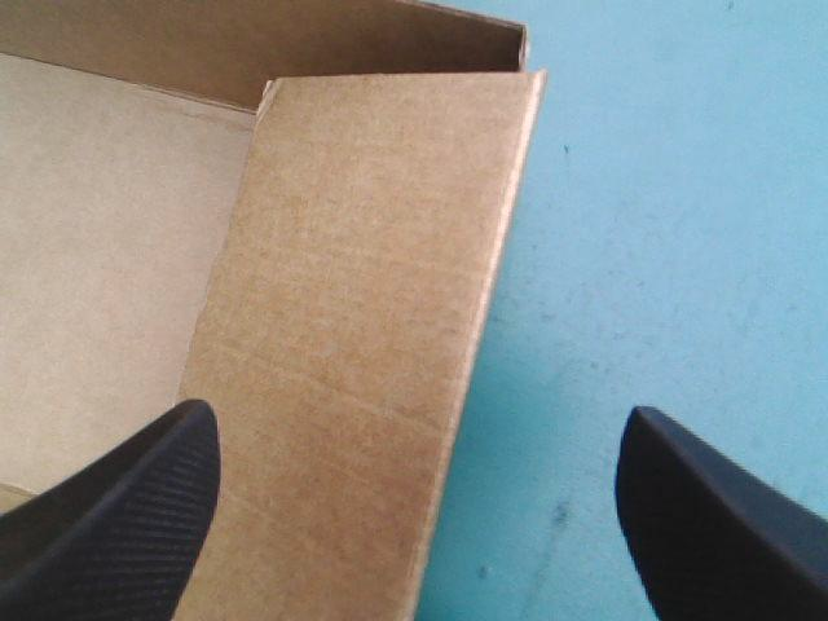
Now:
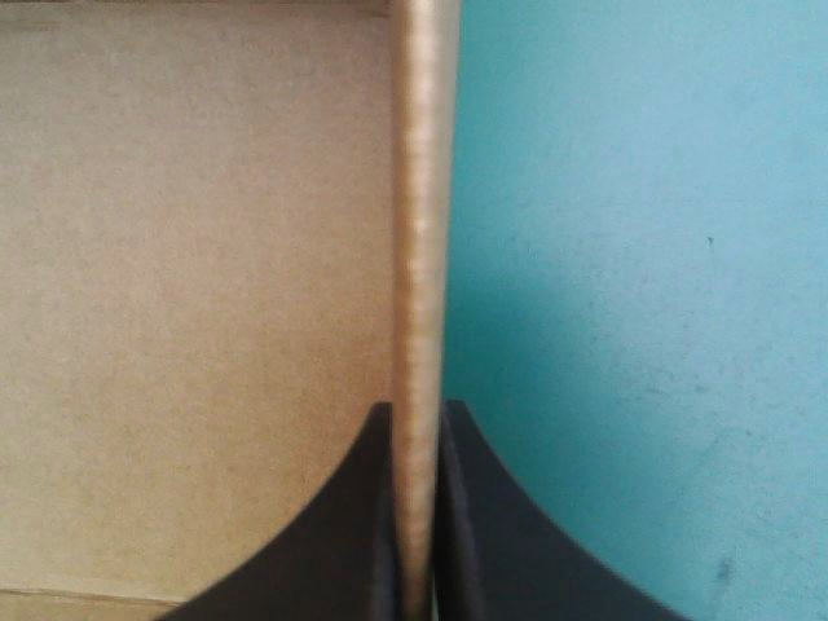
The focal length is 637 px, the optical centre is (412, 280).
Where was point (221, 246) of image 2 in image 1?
out of view
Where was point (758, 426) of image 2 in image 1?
[604, 357]
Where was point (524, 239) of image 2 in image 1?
hidden
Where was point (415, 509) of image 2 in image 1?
moved
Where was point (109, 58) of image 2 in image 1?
out of view
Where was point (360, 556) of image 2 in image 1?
on the gripper
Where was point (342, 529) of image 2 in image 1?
on the gripper
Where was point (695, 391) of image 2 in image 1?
[541, 319]
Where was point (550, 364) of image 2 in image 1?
hidden
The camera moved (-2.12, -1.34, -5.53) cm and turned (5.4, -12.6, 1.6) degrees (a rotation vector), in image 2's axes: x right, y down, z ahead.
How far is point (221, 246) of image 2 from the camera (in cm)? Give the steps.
Match in image 1: out of view, so can't triangulate
Depth by eye ≈ 16.2 cm
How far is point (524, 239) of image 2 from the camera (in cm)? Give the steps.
Match in image 1: hidden, so can't triangulate
Depth by eye ≈ 33.1 cm
